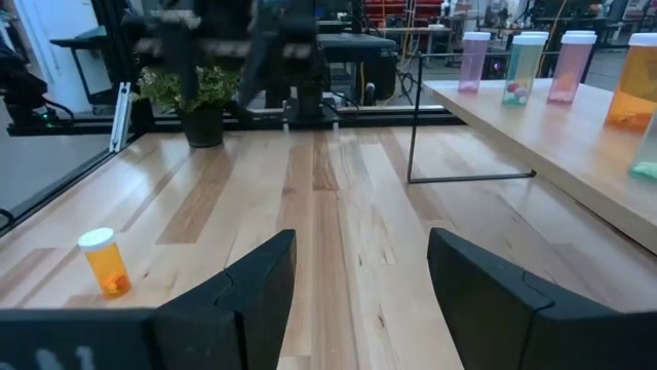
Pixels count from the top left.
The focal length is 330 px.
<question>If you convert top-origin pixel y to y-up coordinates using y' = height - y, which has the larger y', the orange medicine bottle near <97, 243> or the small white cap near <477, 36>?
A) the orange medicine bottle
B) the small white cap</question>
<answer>B</answer>
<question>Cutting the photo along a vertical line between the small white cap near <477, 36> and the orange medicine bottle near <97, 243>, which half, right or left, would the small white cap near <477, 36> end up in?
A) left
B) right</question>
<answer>B</answer>
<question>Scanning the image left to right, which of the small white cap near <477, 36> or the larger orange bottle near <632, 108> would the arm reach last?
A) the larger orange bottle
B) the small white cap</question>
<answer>A</answer>
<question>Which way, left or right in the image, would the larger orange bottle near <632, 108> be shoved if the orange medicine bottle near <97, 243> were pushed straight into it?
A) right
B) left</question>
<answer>A</answer>
